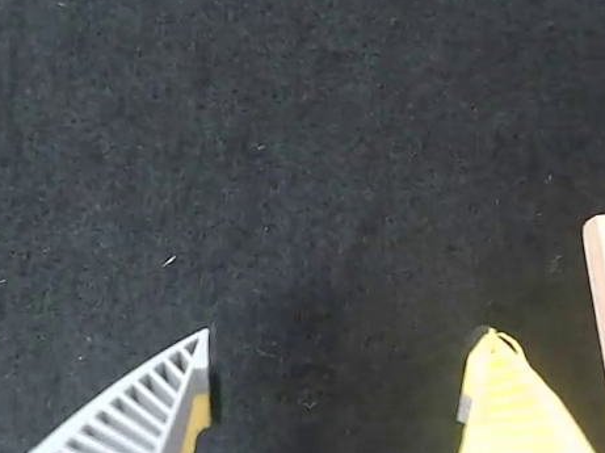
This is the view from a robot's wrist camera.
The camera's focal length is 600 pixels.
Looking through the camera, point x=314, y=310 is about 16 cm away.
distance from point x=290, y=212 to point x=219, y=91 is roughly 4 cm
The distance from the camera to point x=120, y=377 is 15 cm.
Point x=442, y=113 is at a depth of 18 cm.
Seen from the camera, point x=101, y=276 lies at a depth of 16 cm.
